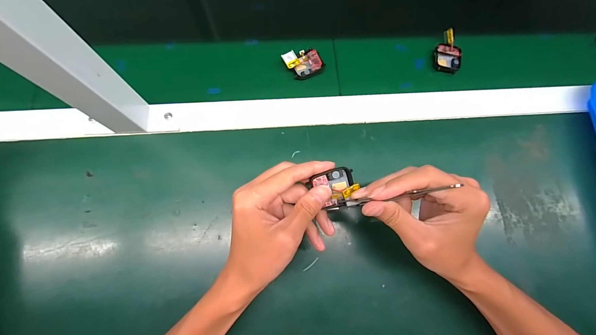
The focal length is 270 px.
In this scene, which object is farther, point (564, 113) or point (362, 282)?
point (564, 113)

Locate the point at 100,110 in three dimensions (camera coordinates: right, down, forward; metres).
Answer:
(-0.208, -0.060, 0.286)

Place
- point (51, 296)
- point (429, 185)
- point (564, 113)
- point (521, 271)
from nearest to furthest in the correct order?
1. point (429, 185)
2. point (51, 296)
3. point (521, 271)
4. point (564, 113)

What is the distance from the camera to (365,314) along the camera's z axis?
12.26 inches

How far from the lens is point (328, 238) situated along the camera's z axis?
0.333 metres

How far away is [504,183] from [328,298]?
0.908 feet

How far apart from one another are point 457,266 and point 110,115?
382mm

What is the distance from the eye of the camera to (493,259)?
338mm

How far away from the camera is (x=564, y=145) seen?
38.6 centimetres

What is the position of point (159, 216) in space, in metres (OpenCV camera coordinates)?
(-0.166, 0.058, 0.325)

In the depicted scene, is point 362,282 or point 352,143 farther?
point 352,143

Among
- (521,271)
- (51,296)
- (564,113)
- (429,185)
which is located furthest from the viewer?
(564,113)

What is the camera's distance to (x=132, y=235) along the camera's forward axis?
31.9 cm

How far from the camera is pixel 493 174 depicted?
365mm

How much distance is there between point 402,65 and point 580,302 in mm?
377

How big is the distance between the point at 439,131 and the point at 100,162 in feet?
1.464

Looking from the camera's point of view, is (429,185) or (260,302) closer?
(429,185)

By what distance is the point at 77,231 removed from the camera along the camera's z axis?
31.8 cm

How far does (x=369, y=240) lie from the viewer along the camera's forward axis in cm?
33.4

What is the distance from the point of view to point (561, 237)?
350 millimetres

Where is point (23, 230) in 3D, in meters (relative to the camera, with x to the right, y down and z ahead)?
(-0.320, 0.073, 0.317)

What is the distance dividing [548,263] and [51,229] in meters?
0.606

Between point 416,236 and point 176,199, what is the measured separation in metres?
0.270
